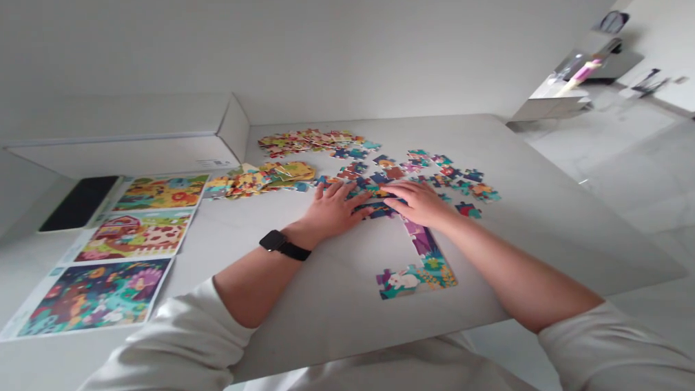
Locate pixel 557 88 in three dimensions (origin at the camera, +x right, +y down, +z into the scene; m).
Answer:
(1.828, -1.230, 1.693)

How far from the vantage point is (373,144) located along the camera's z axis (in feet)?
2.014

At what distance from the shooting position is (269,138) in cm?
60.7

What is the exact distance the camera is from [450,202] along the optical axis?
1.596 ft

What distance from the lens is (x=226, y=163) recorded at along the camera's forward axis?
52.8 centimetres

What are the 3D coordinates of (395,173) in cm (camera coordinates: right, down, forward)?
(12.4, -7.4, 53.6)

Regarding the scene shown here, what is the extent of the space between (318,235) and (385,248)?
0.133 meters

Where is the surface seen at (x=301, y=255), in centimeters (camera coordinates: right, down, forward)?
(-7.4, 13.0, 37.0)

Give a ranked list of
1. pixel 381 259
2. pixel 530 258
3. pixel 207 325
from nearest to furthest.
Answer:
pixel 207 325, pixel 530 258, pixel 381 259

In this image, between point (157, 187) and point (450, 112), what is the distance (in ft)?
2.925

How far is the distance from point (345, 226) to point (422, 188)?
0.185m

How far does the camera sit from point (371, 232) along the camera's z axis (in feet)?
1.431

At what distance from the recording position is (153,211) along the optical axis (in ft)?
1.584

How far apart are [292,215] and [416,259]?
283mm

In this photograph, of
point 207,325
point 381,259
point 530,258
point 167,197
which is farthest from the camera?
point 167,197

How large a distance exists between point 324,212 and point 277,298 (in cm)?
18.3

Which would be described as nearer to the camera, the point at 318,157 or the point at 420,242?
the point at 420,242

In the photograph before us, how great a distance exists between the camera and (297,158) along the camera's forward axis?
0.578 meters

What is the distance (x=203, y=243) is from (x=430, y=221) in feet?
1.418

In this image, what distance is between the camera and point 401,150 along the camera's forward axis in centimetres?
60.1

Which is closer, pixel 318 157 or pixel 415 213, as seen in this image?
pixel 415 213

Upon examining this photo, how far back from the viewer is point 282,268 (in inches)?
13.30
